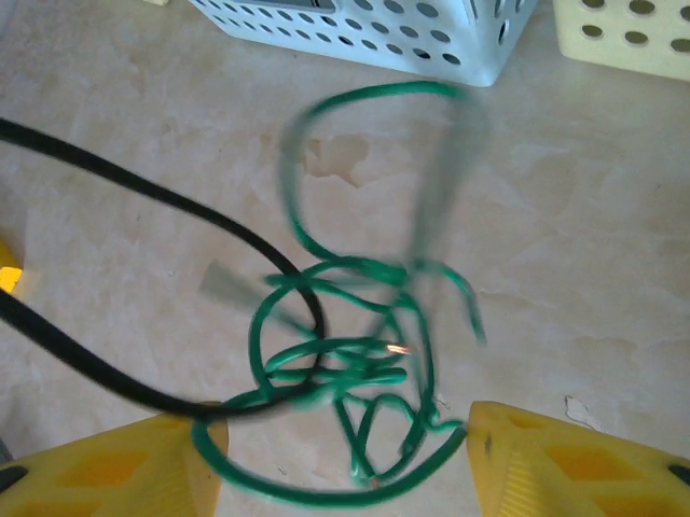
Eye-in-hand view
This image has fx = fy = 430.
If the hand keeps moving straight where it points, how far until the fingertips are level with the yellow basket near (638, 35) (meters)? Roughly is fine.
0.10 m
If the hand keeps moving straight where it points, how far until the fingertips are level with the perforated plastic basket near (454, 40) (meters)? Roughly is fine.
0.11 m
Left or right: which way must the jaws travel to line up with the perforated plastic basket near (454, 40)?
Right
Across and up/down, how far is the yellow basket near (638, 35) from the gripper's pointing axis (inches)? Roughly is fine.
4 in right / 3 in up
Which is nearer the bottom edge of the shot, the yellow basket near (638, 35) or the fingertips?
The fingertips
